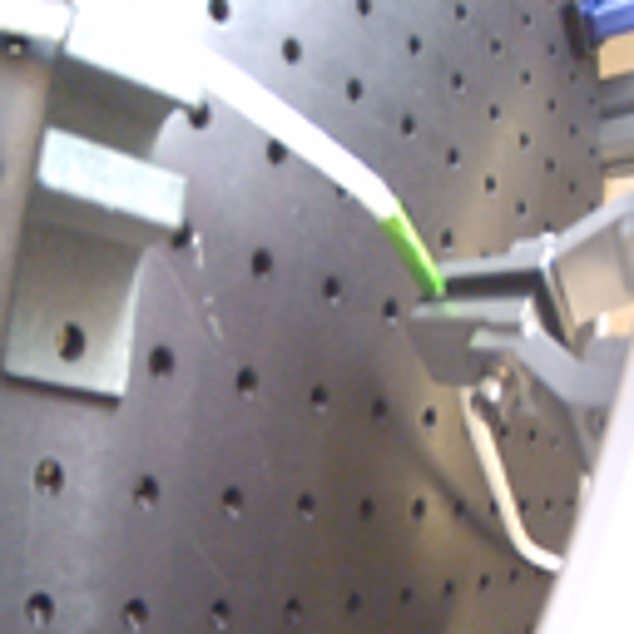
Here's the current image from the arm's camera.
[request] Can you tell how far pixel (473,492) is from the camera, in cm? Roughly is fine. Use a full sentence.
[reply] From the viewpoint of this photo, pixel (473,492) is 20 cm away.
[request] Any fixture in view? (yes/no)
[reply] Yes
[request] Which is closest to the camera between pixel (616,101) and pixel (433,413)? Use a full sentence.
[reply] Of pixel (433,413) and pixel (616,101), the one nearer the lens is pixel (433,413).
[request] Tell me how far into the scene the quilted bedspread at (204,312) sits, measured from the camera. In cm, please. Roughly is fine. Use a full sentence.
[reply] This image doesn't seem to have a quilted bedspread in it.
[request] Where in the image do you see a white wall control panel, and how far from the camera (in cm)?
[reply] I can't spot any white wall control panel.
